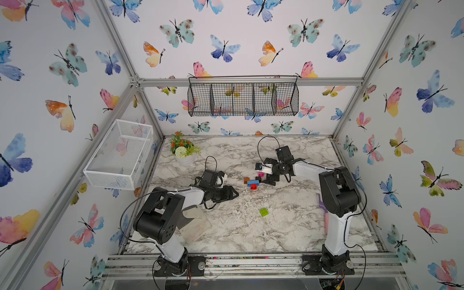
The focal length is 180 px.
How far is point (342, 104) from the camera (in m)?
1.075
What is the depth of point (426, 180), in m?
0.649
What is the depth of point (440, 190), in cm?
60.2
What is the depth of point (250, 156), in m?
1.135
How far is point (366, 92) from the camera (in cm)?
96.7
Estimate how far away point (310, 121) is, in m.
1.174
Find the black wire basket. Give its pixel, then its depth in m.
(217, 95), 0.999 m
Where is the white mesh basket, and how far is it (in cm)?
(122, 152), 88.8 cm
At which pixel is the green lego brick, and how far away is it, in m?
(264, 212), 0.892 m
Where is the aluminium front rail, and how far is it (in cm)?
(379, 265), 76.6 cm
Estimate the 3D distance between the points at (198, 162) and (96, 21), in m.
0.757
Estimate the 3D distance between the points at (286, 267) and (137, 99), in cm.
110.6
